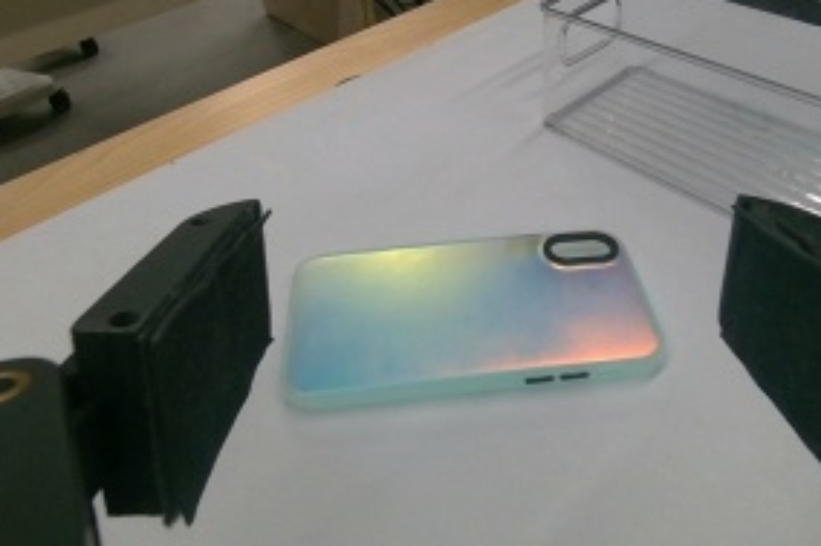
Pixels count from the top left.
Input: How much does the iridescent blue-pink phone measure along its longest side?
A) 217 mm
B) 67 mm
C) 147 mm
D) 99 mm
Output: C
